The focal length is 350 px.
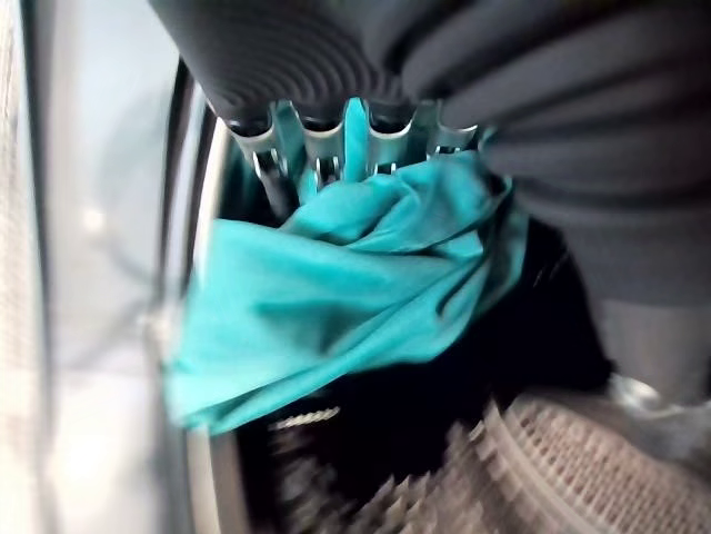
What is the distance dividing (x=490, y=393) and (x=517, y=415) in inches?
0.44

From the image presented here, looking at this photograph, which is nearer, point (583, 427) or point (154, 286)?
point (583, 427)

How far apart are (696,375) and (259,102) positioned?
0.135 m

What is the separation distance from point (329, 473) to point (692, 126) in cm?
13.8

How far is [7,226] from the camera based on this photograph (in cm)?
16.8

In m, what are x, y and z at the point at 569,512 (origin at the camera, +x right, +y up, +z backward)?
(0.059, -0.064, -0.099)

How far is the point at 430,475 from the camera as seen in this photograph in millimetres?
126

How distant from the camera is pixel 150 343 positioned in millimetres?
173

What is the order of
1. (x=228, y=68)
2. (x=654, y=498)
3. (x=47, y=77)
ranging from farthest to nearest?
1. (x=47, y=77)
2. (x=654, y=498)
3. (x=228, y=68)

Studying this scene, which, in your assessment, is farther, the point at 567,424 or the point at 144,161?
the point at 144,161

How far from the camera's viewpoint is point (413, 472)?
0.420 ft

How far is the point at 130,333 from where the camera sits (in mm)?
173

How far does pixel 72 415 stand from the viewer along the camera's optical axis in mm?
174

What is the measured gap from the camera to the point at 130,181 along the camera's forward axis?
15.4 centimetres

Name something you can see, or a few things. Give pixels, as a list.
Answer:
- teal cloth (332,289)

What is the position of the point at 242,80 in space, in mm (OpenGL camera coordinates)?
(-22, 38, -65)

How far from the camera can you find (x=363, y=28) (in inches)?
1.93
